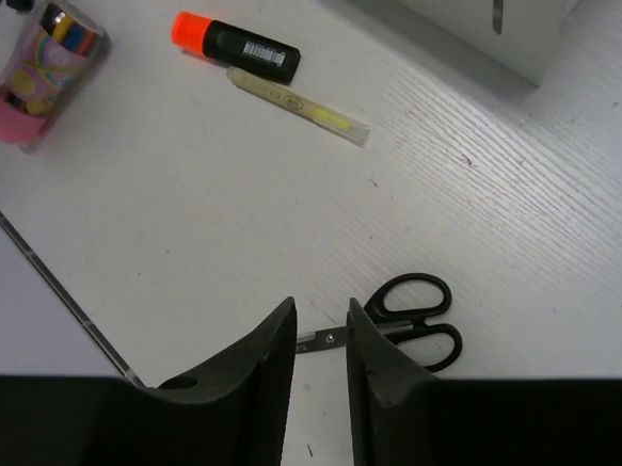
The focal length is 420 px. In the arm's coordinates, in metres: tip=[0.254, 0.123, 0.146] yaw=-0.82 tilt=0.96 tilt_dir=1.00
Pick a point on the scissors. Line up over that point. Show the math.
Scissors: at (403, 325)
Where the gripper would land: (394, 293)
Offset right in the picture ≈ 0.007 m
Offset up in the picture ≈ -0.020 m
Picture right, in the arm's axes = (cos(yaw), sin(yaw)) = (cos(-0.82), sin(-0.82)) = (0.682, -0.731)
Picture up, in the arm's axes = (-sin(yaw), cos(yaw)) = (0.731, 0.682)
Move = offset right * picture right + offset up * picture up = 0.007 * (0.682, -0.731) + (-0.020) * (0.731, 0.682) = (-0.010, -0.019) m
Target = tip + move = (0.254, 0.123) + (-0.010, -0.019) = (0.244, 0.104) m
Distance to move = sqrt((-0.010)^2 + (-0.019)^2) = 0.021 m
Lined up before moving (within 0.02 m)? 0.021 >= 0.02, so no
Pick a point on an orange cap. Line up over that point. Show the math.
Orange cap: at (190, 27)
Where the gripper would land: (394, 293)
Offset right in the picture ≈ -0.151 m
Offset up in the picture ≈ 0.196 m
Picture right, in the arm's axes = (cos(yaw), sin(yaw)) = (cos(-0.82), sin(-0.82)) = (0.682, -0.731)
Picture up, in the arm's axes = (-sin(yaw), cos(yaw)) = (0.731, 0.682)
Move = offset right * picture right + offset up * picture up = -0.151 * (0.682, -0.731) + 0.196 * (0.731, 0.682) = (0.040, 0.244) m
Target = tip + move = (0.254, 0.123) + (0.040, 0.244) = (0.294, 0.367) m
Distance to move = sqrt(0.040^2 + 0.244^2) = 0.247 m
Lined up before moving (within 0.02 m)? 0.247 >= 0.02, so no
